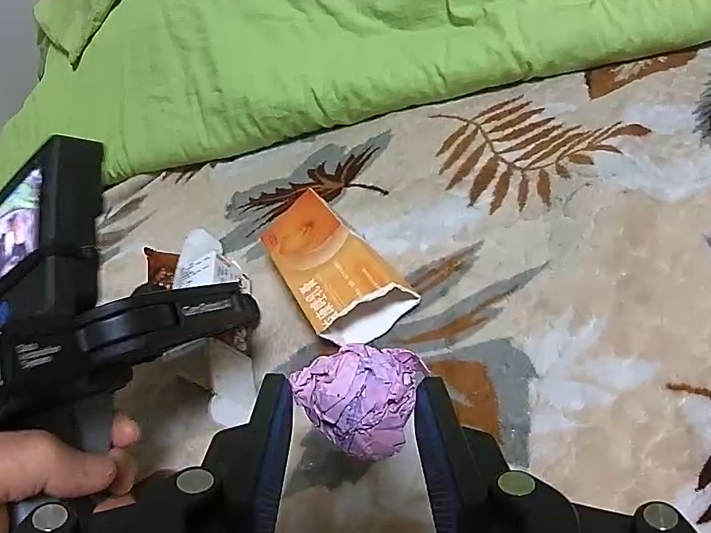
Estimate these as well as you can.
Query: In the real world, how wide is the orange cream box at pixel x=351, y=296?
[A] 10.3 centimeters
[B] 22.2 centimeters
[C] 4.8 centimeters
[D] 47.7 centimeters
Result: C
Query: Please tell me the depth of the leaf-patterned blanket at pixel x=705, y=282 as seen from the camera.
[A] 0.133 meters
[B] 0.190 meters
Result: B
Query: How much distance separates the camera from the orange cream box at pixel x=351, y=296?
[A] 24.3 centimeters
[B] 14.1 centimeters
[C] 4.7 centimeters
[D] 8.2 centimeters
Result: A
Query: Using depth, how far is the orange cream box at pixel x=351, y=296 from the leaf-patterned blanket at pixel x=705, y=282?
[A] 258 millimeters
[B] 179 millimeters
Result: B
